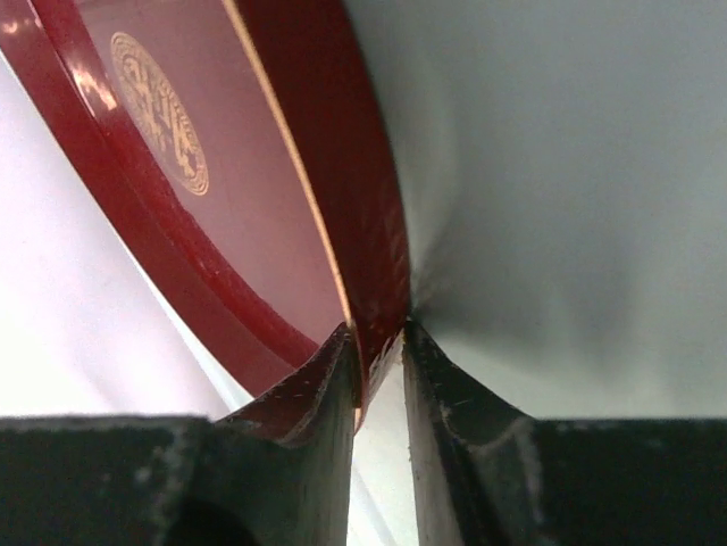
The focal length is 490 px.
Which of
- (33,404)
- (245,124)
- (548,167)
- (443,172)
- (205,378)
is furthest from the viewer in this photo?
(205,378)

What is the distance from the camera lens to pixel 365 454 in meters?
0.28

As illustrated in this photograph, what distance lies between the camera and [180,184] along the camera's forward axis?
9.82 inches

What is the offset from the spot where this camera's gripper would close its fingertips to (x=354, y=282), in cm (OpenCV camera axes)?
(-0.7, -1.6, -3.7)

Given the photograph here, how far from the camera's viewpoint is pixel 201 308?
0.951 ft

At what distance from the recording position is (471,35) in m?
0.08

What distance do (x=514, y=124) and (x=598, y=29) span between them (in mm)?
21

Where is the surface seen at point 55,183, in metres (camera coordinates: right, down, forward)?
(-0.357, -0.103, 0.576)

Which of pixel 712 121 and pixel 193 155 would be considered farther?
pixel 193 155

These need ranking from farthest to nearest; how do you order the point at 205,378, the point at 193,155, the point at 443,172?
the point at 205,378 > the point at 193,155 > the point at 443,172

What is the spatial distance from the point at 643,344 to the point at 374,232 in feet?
0.20

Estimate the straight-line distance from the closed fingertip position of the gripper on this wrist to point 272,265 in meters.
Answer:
0.08

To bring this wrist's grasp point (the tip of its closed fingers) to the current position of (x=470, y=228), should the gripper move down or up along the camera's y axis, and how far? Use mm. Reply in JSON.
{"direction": "up", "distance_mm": 28}

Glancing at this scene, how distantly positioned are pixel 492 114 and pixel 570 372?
0.06 m

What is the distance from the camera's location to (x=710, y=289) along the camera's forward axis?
0.230 ft

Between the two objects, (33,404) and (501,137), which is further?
(33,404)

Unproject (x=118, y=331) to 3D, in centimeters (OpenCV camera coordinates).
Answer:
(-31.7, 7.6, 64.2)

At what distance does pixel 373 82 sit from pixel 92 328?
633 millimetres

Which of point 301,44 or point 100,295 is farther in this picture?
point 100,295

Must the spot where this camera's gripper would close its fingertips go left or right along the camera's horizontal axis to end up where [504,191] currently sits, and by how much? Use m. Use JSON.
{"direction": "right", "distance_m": 0.022}

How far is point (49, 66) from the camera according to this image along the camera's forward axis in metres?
0.25

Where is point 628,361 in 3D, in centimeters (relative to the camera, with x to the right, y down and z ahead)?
(5.0, 1.7, 9.0)

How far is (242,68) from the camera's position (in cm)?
14.0

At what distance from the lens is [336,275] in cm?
10.8

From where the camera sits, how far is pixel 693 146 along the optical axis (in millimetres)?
62

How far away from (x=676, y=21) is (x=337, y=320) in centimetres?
15.1

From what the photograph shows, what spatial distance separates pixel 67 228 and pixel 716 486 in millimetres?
677
